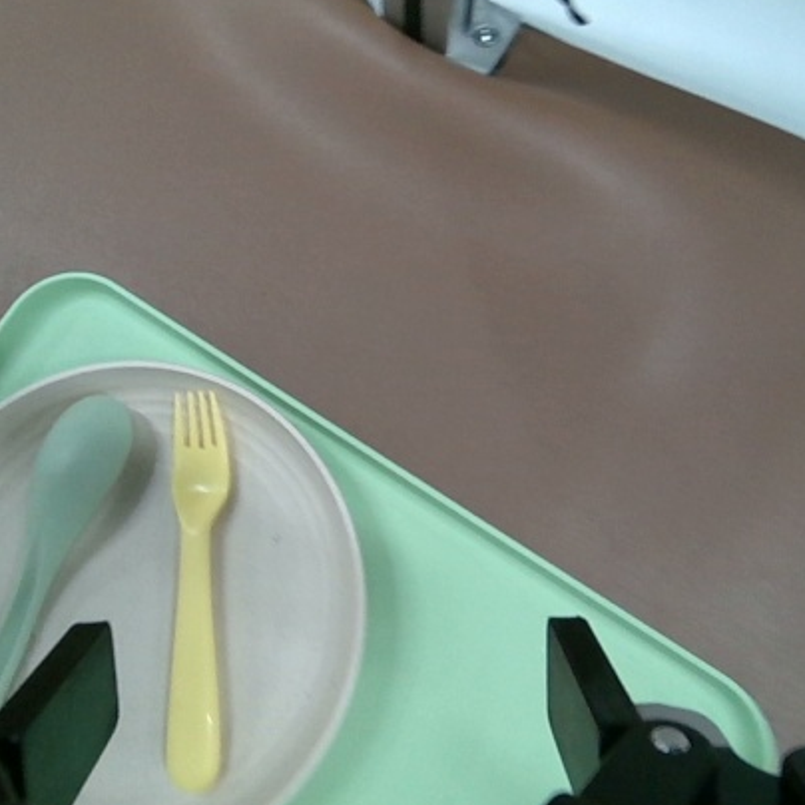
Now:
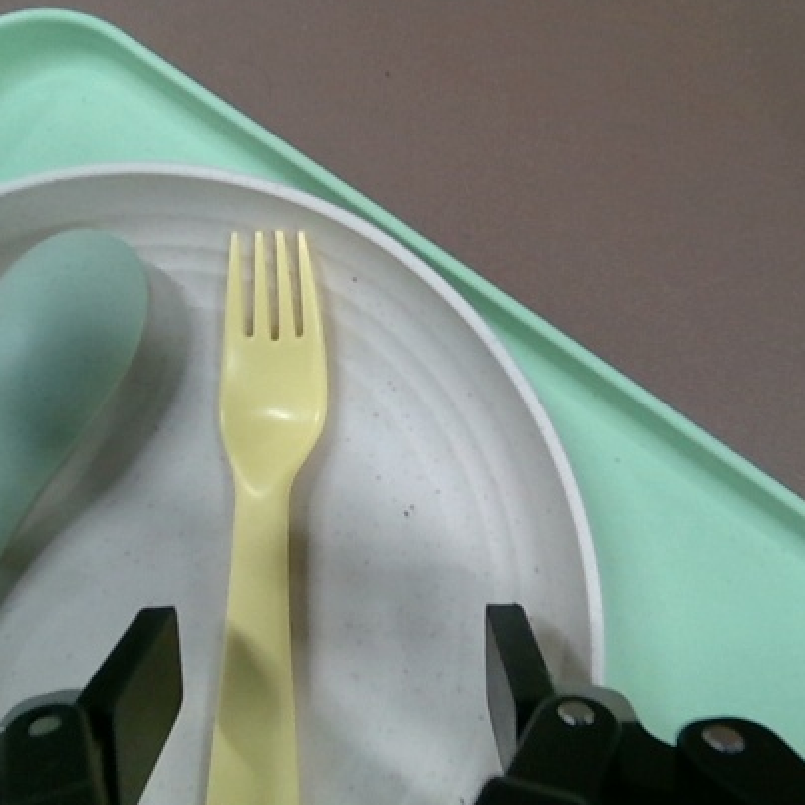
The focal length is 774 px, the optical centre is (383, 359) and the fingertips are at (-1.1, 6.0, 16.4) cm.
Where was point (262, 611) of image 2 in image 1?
[196, 593]
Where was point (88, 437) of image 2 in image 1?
[103, 504]
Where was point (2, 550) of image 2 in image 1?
[57, 569]
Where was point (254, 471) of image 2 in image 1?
[190, 519]
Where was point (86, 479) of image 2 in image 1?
[102, 528]
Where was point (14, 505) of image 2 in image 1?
[64, 544]
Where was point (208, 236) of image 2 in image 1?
[164, 394]
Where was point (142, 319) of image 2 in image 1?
[130, 441]
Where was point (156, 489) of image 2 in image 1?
[140, 531]
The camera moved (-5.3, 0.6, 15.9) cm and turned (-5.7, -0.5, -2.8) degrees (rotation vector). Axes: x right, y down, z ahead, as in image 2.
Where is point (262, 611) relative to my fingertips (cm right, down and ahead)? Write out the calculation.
Match in image 1: (196, 593)
Lens distortion: small
Corrected for the turn = (196, 593) rotated by (5.7, 0.5, 2.8) degrees = (198, 502)
Disparity in y = 502 - 611 = -109 px
Pixels from centre = 502 - 359 = 143 px
Depth = (focal length * move down - pixels from centre * move ahead) / disparity = (774 * 0.6 - 143 * 15.9) / (-109) = (464.4 - 2273.7) / (-109) = -1809.3 / (-109) = 16.6 cm
Right of the camera = (x - centre x) * depth / focal length = (262 - 383) * 16.6 / 774 = -2.6 cm
Down from the camera = (y - centre y) * depth / focal length = (611 - 359) * 16.6 / 774 = 5.4 cm
From the fingertips = (right, down, depth) - fingertips = (-2.6, 5.4, 16.6) - (-1.1, 6.0, 16.4) = (-1.5, -0.6, 0.2) cm
Would closing now pinch that exact spot? yes
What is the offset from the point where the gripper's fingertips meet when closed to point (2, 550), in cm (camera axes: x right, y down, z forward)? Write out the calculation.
Match in image 1: (57, 569)
Lens distortion: small
Corrected for the turn = (57, 569) rotated by (5.7, 0.5, 2.8) degrees = (64, 472)
Disparity in y = 472 - 550 = -78 px
Pixels from centre = 472 - 359 = 113 px
Depth = (focal length * move down - pixels from centre * move ahead) / disparity = (774 * 0.6 - 113 * 15.9) / (-78) = (464.4 - 1796.7) / (-78) = -1332.3 / (-78) = 17.1 cm
Right of the camera = (x - centre x) * depth / focal length = (2 - 383) * 17.1 / 774 = -8.4 cm
Down from the camera = (y - centre y) * depth / focal length = (550 - 359) * 17.1 / 774 = 4.2 cm
From the fingertips = (right, down, depth) - fingertips = (-8.4, 4.2, 17.1) - (-1.1, 6.0, 16.4) = (-7.3, -1.8, 0.7) cm
Would closing now pinch that exact spot? no
